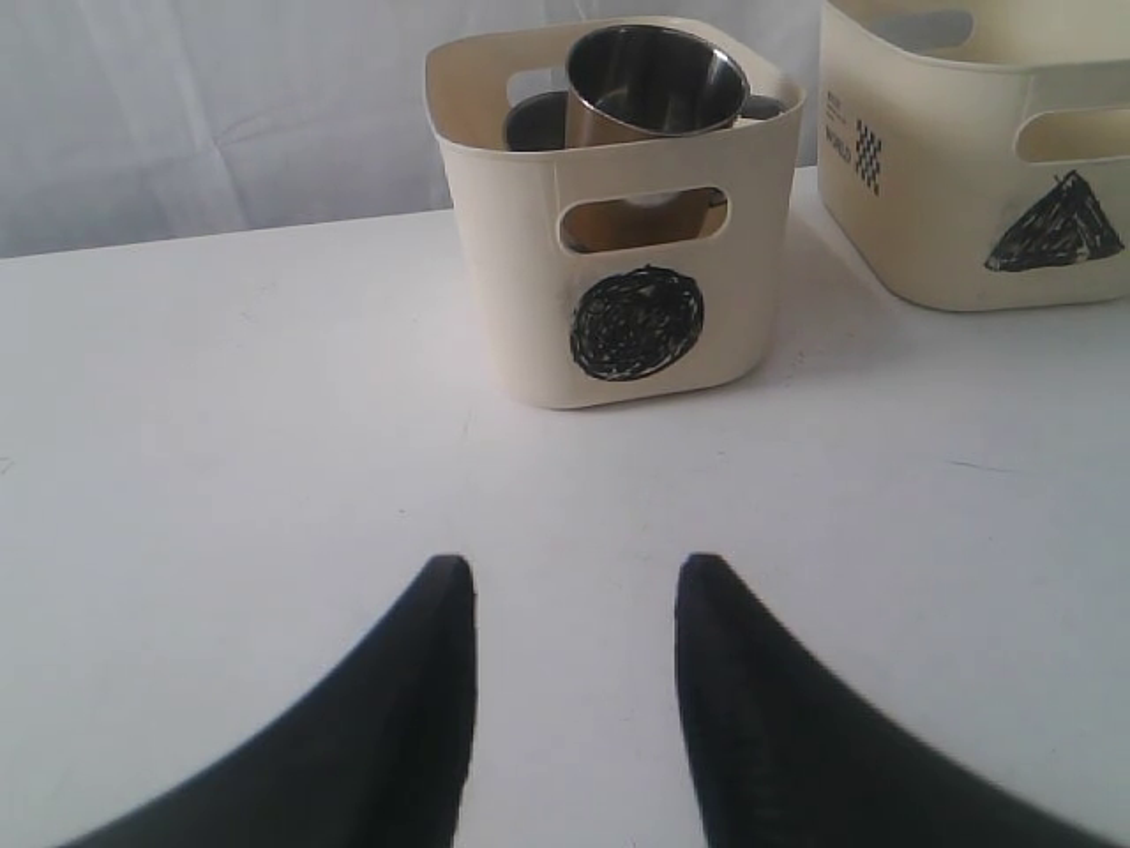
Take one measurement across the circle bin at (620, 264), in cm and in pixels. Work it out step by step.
True size: about 17.1 cm
Opposite edges: (460, 233), (791, 182)
Size in the image = sqrt((791 - 460)^2 + (233 - 182)^2) = 335 px
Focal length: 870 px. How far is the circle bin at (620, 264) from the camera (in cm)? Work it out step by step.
Depth = focal length * true size / size in the image = 870 * 17.1 / 335 = 44.4 cm
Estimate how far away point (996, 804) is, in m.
0.064
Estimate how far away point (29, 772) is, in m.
0.327
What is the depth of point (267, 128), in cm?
76.3
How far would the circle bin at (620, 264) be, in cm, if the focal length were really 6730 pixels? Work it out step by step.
Depth = focal length * true size / size in the image = 6730 * 17.1 / 335 = 343.5 cm
